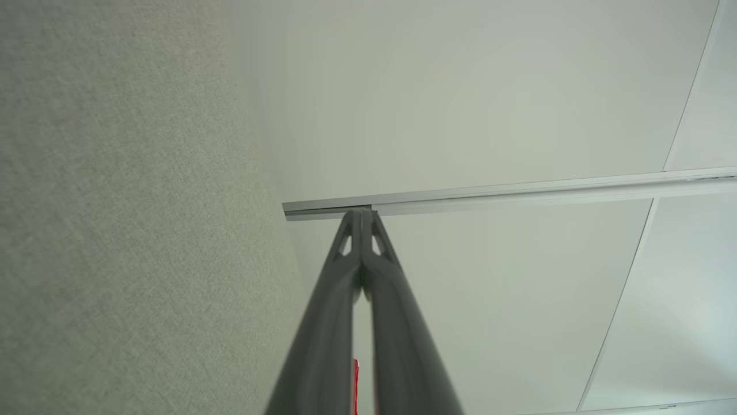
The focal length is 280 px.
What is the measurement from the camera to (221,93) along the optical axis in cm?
27.6

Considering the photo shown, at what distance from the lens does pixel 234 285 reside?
26.1 centimetres

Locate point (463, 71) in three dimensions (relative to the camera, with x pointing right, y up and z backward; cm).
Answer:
(21.3, 28.0, -61.0)

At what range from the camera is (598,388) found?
960 mm

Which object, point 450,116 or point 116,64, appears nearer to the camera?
point 116,64

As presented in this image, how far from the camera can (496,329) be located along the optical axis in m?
0.913

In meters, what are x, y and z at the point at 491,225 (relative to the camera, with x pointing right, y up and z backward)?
(0.341, -0.071, -0.763)

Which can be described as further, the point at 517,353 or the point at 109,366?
the point at 517,353

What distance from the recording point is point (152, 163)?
18.6 centimetres

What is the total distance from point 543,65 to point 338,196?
1.835 feet

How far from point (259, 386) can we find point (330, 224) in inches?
20.38

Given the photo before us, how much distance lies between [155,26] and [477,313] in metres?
0.993

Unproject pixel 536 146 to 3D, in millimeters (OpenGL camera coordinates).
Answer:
(409, 127, -669)

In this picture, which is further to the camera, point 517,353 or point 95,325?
point 517,353

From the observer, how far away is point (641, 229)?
2.405 ft

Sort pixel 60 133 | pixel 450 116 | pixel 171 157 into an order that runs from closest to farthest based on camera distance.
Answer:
pixel 60 133 < pixel 171 157 < pixel 450 116

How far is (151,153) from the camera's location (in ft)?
0.611

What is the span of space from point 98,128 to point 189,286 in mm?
119

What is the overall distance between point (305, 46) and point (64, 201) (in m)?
0.580

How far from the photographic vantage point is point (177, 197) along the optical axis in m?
0.205

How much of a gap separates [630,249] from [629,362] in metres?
0.459

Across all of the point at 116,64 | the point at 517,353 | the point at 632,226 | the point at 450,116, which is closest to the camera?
the point at 116,64

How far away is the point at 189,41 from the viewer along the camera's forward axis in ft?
0.771
